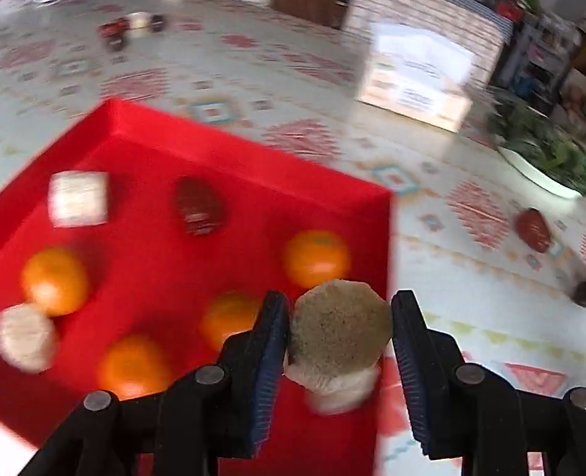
Checking the surface at [431, 81] against the surface at [255, 119], the one with less depth is the surface at [255, 119].
The surface at [482, 169] has a depth from the camera of 16.0 inches.
Seen from the camera, the surface at [540, 10] lies at a depth of 118.4 inches.
Measured from the camera, the surface at [231, 49] is 18.1 inches away.
Relative to the camera, the surface at [283, 84] sits at a depth of 16.6 inches.
